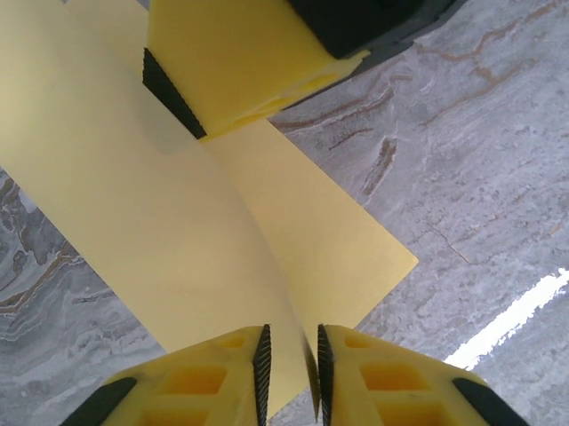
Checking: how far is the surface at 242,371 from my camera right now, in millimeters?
~65 millimeters
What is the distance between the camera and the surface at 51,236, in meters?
~0.151 meters
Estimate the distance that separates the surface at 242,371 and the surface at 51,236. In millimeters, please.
~130 millimeters
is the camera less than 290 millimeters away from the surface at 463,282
yes
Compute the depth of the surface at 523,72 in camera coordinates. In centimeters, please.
~13.0 centimeters
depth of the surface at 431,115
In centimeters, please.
~13.4 centimeters
